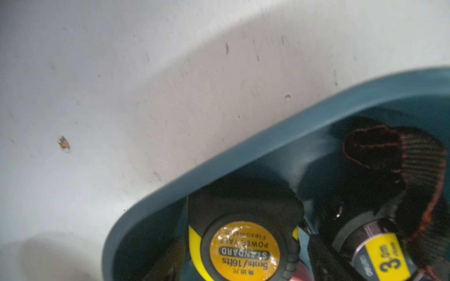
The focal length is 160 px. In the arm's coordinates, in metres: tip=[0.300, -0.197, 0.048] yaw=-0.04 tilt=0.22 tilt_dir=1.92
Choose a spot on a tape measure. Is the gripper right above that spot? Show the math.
Tape measure: pixel (244, 248)
Where the gripper would land: (235, 236)
Error right in the image: about 0.006 m
Error up in the image: about 0.005 m, ignoring height (the point only appears below the landing spot because of the viewpoint)
Image right, in the arm's axes = (cos(yaw), sin(yaw)) = (cos(-0.04), sin(-0.04)) = (0.999, -0.040)
Image up, in the arm's axes = (-sin(yaw), cos(yaw)) = (0.040, 0.999)
Move = error right * image right + error up * image up = 0.006 * (0.999, -0.040) + 0.005 * (0.040, 0.999) = (0.006, 0.005) m
New position = tip + move = (0.300, -0.197) + (0.006, 0.005) = (0.306, -0.192) m
Length of the move = sqrt(0.006^2 + 0.005^2) = 0.008 m
Lined up (within 0.02 m)? 0.008 < 0.02, so yes
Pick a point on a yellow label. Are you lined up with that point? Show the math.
Yellow label: pixel (387, 257)
Where the gripper would land: (235, 236)
Error right in the image: about 0.083 m
Error up in the image: about -0.004 m
Image right, in the arm's axes = (cos(yaw), sin(yaw)) = (cos(-0.04), sin(-0.04)) = (0.999, -0.040)
Image up, in the arm's axes = (-sin(yaw), cos(yaw)) = (0.040, 0.999)
Move = error right * image right + error up * image up = 0.083 * (0.999, -0.040) + (-0.004) * (0.040, 0.999) = (0.083, -0.007) m
New position = tip + move = (0.300, -0.197) + (0.083, -0.007) = (0.383, -0.204) m
Length of the move = sqrt(0.083^2 + (-0.007)^2) = 0.083 m
Lined up (within 0.02 m)? 0.083 >= 0.02, so no
